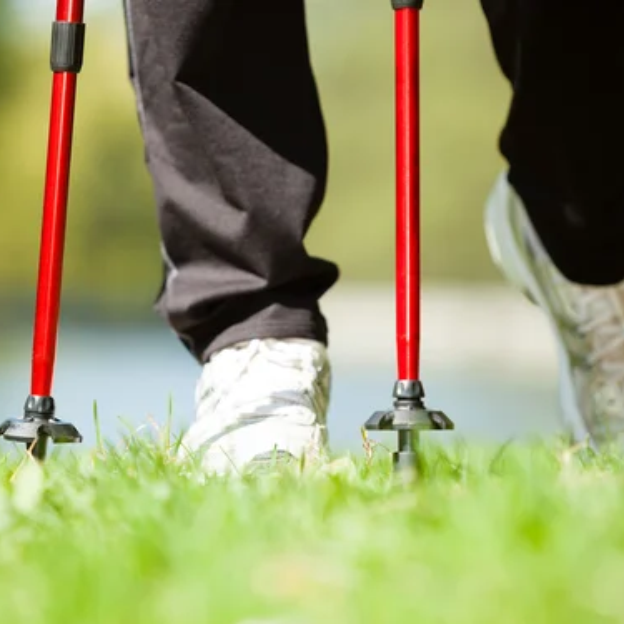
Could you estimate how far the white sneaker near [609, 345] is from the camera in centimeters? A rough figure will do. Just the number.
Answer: 134
